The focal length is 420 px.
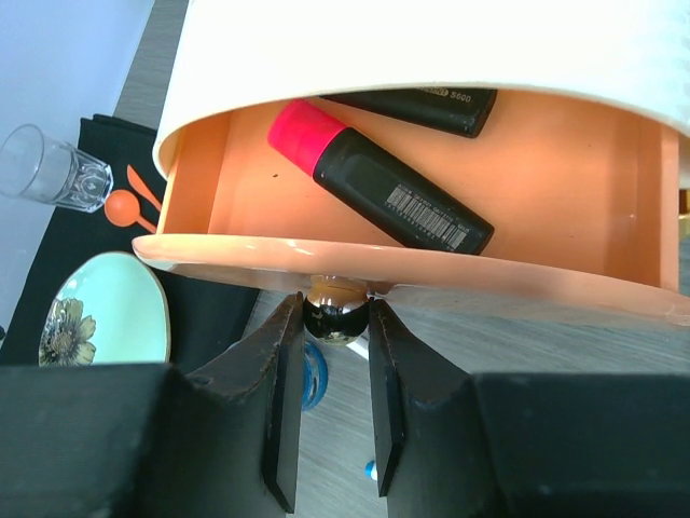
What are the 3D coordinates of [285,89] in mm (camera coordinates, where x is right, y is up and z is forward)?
(-16, 44, 110)

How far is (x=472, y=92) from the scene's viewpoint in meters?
0.155

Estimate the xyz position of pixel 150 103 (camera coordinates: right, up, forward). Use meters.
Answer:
(-0.244, 0.193, 0.520)

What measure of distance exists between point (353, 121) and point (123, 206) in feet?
1.298

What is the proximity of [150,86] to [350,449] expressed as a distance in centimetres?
48.3

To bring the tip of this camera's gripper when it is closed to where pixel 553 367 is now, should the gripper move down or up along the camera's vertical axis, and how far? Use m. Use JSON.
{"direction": "down", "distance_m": 0.059}

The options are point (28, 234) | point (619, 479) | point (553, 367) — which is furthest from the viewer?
point (28, 234)

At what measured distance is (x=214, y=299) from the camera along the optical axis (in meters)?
0.415

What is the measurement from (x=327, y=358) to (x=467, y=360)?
11.8cm

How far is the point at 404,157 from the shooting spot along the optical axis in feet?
0.565

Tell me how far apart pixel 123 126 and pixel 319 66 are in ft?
1.659

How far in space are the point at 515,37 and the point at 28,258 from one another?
641 mm

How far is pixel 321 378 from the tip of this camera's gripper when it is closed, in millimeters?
222

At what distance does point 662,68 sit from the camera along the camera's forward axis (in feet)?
0.330

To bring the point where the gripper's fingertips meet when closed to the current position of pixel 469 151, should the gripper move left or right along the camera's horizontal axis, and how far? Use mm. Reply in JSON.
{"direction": "right", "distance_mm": 51}

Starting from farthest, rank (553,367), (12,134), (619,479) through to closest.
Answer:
(12,134) → (553,367) → (619,479)

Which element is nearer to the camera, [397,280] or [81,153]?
[397,280]

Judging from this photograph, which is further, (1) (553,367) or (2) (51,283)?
(2) (51,283)

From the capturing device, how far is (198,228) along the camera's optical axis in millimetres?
197

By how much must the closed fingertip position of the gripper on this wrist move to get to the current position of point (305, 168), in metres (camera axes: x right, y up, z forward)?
(-0.014, 0.055, 0.025)

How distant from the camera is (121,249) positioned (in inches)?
18.98

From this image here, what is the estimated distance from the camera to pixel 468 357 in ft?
1.052

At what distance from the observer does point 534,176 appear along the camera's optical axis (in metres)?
0.153

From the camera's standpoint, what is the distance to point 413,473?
0.062 metres

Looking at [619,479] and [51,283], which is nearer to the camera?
[619,479]

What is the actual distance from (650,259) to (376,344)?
85mm

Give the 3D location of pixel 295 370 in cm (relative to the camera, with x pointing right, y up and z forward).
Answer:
(-1.3, -2.9, 10.8)
